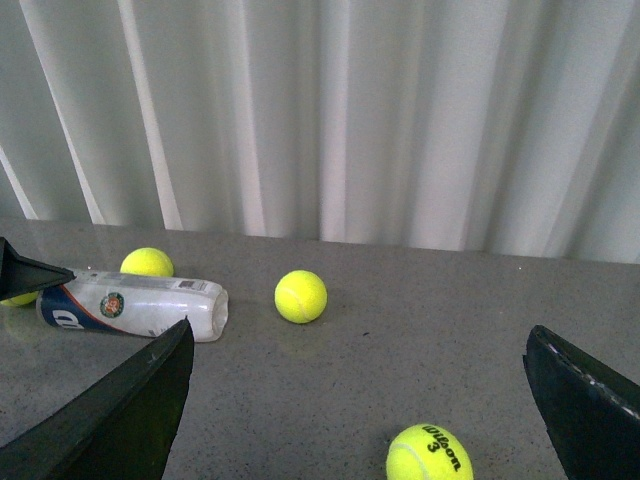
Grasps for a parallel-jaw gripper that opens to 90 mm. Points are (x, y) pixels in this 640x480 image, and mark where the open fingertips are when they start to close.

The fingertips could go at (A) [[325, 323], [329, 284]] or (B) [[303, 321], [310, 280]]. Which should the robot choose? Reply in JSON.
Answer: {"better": "B", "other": "slips"}

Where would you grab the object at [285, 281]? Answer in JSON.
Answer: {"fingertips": [[270, 302], [330, 292]]}

